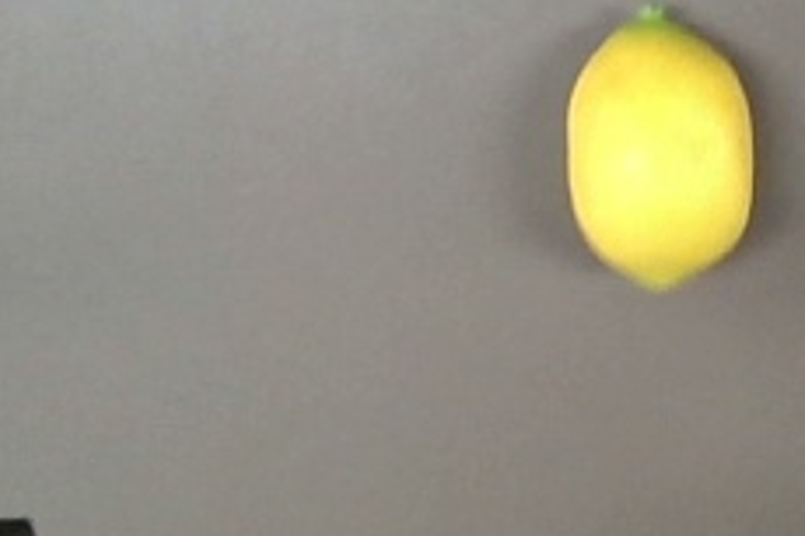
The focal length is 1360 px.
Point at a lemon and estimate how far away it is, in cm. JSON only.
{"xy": [659, 103], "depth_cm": 43.8}
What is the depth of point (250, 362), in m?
0.512
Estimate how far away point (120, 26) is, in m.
0.504
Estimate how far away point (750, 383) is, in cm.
49.6
